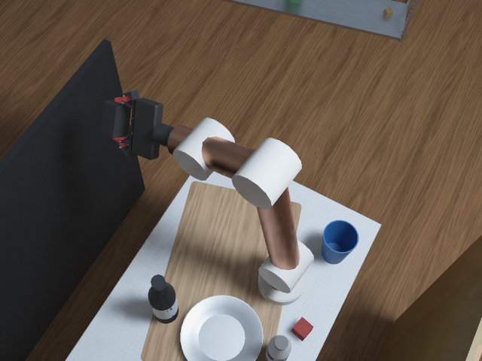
Q1. which one closer to camera, the spot at (180, 174) or the bottle seen at (279, 348)? Tell me briefly.
A1. Looks like the bottle seen at (279, 348).

Q2. How far away from the viewer does the plate seen at (221, 331) sit? Tell me briefly.
A2. Approximately 1.47 meters.

Q3. What's the camera's distance to the box seen at (115, 119)? Tell me briefly.
A3. Roughly 1.35 meters from the viewpoint.

